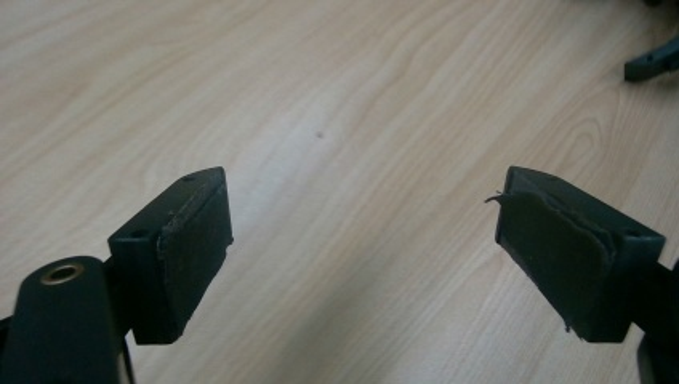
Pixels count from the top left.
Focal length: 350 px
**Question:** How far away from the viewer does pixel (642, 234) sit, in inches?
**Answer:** 2.5 inches, roughly.

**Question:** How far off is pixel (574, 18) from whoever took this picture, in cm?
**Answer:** 26.6 centimetres, roughly.

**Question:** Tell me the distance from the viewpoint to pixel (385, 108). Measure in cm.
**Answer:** It's roughly 21.0 centimetres from the lens.

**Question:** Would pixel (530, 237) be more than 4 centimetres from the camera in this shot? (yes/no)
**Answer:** Yes.

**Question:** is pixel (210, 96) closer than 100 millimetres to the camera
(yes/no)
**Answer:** No.

